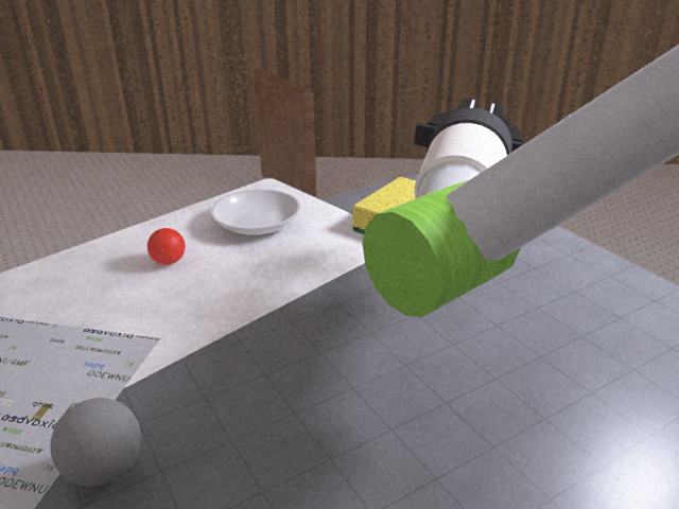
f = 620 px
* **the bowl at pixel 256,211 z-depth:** 76.8 centimetres
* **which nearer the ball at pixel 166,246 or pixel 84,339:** Pixel 84,339
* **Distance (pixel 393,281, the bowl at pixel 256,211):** 38.7 centimetres
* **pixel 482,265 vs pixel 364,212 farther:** Pixel 364,212
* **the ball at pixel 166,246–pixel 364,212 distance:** 22.2 centimetres
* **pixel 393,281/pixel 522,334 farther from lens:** Pixel 522,334
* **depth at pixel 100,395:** 49.2 centimetres
